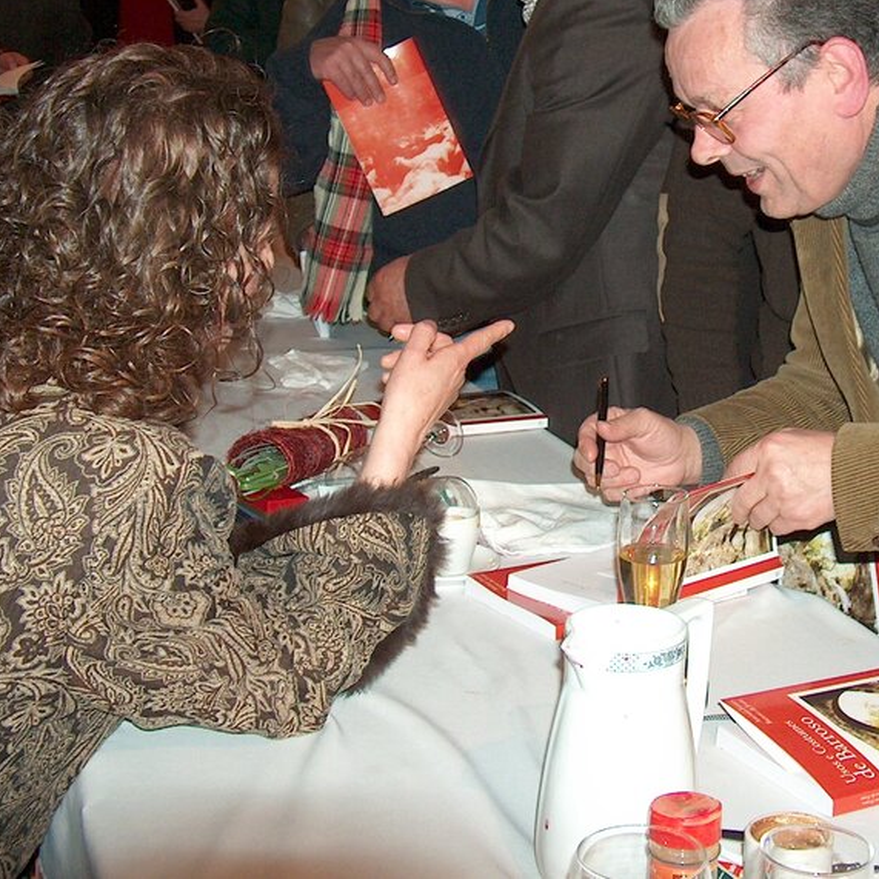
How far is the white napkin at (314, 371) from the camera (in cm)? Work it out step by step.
Edge pixels: (264, 369), (360, 370)
Real span ≈ 18.5 cm
Span in pixels = √((360 - 264)² + (370 - 369)²) = 96 px
Focal length ≈ 1440 px
Depth = focal length × real span / span in pixels = 1440 × 18.5 / 96 = 277.5 cm
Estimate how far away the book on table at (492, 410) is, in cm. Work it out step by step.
Edge pixels: (448, 420), (542, 411)
Real span ≈ 16.3 cm
Span in pixels = √((542 - 448)² + (420 - 411)²) = 94 px
Depth = focal length × real span / span in pixels = 1440 × 16.3 / 94 = 249.7 cm
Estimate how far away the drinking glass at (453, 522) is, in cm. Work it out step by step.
Edge pixels: (455, 476), (459, 579)
Real span ≈ 13.0 cm
Span in pixels = √((459 - 455)² + (579 - 476)²) = 103 px
Depth = focal length × real span / span in pixels = 1440 × 13.0 / 103 = 181.7 cm
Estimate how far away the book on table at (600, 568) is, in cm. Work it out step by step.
Edge pixels: (512, 592), (769, 536)
Real span ≈ 31.8 cm
Span in pixels = √((769 - 512)² + (592 - 536)²) = 263 px
Depth = focal length × real span / span in pixels = 1440 × 31.8 / 263 = 174.1 cm
